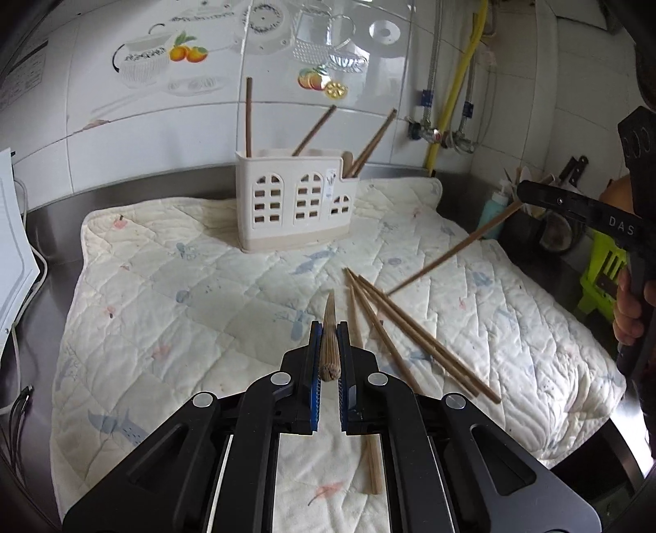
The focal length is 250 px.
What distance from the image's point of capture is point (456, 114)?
0.490 meters

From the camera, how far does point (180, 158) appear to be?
1.115 feet

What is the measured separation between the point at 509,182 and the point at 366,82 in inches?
16.57

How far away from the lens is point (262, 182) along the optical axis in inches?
12.35

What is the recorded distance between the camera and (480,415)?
5.1 centimetres

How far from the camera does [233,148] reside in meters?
0.376

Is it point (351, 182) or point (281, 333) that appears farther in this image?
point (351, 182)

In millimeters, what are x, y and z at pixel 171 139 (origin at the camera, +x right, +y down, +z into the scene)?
(-260, -205, 315)

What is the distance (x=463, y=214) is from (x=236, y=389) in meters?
0.745

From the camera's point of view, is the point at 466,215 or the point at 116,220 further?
the point at 466,215

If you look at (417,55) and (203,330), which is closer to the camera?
(203,330)

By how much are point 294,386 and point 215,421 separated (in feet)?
0.093

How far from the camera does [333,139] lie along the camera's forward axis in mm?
445

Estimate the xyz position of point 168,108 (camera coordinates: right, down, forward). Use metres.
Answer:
(-0.257, -0.250, 0.281)

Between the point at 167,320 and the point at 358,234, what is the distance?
340mm

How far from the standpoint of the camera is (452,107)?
46.1 centimetres

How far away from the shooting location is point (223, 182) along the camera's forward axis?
1.245 ft
